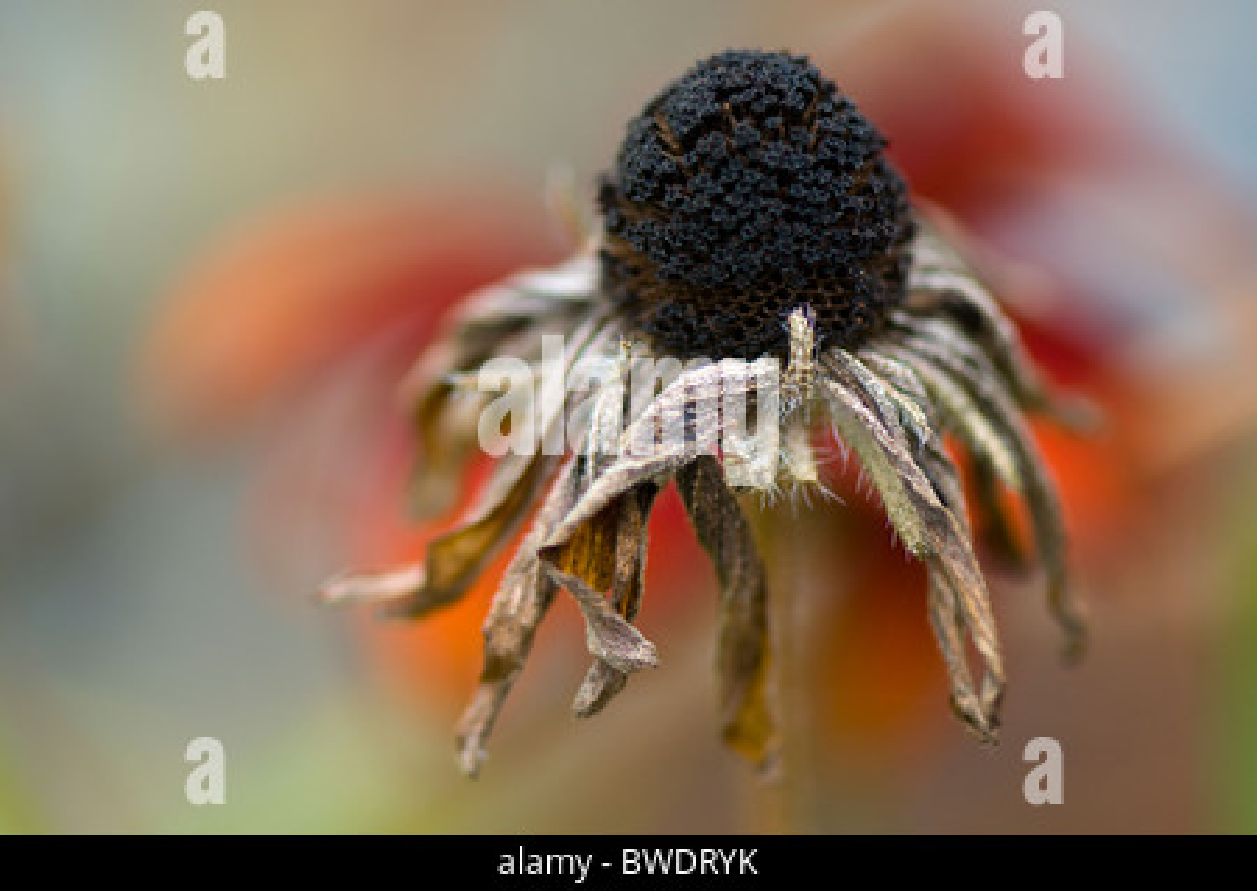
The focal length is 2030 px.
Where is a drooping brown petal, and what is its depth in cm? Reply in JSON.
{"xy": [914, 509], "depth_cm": 10.8}
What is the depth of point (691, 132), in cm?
11.3
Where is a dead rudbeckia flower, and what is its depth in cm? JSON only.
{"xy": [727, 392], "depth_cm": 11.0}
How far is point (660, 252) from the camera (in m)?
0.114
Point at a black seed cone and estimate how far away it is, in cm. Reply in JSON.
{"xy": [752, 210], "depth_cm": 11.1}
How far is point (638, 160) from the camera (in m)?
0.114
